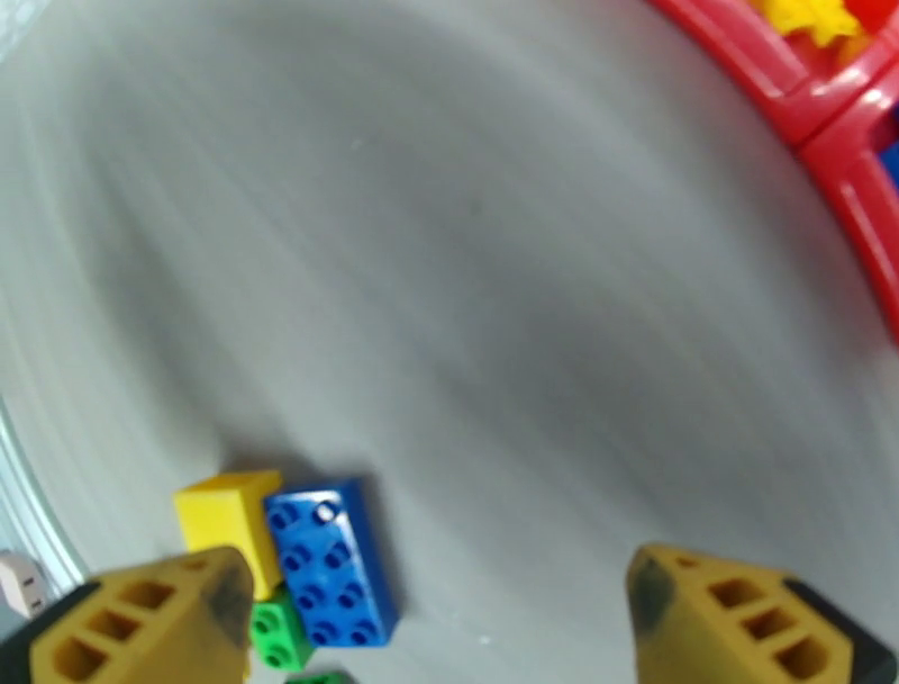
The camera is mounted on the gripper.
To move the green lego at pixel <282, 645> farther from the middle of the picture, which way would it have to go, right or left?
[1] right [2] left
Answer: 2
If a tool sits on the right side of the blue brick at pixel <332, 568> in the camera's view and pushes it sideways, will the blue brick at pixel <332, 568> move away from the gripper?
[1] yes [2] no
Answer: 1
